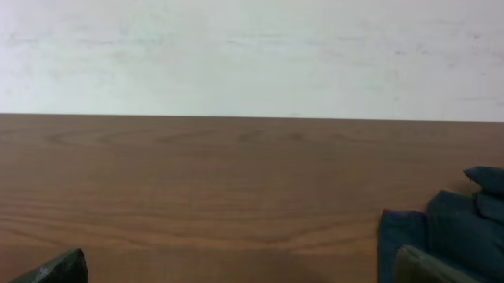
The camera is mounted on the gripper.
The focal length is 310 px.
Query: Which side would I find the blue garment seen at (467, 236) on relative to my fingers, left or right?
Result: Right
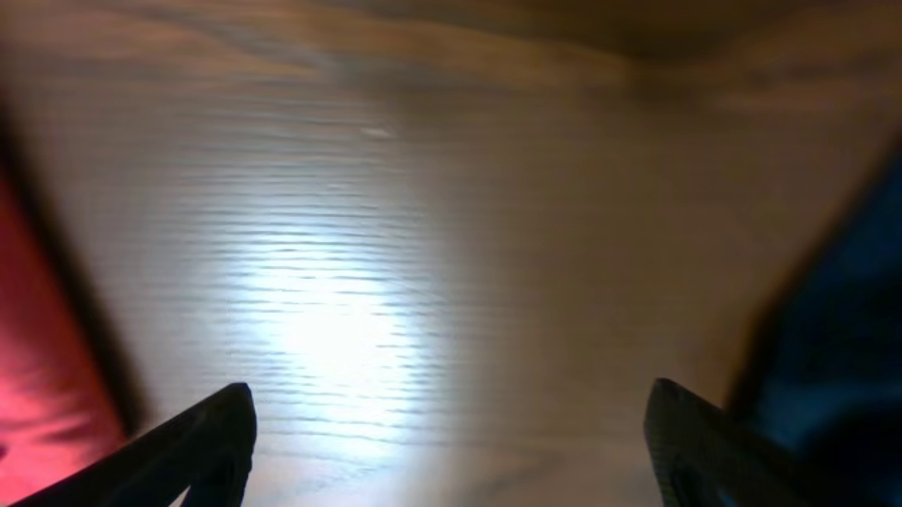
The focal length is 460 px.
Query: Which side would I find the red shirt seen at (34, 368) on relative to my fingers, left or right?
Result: Left
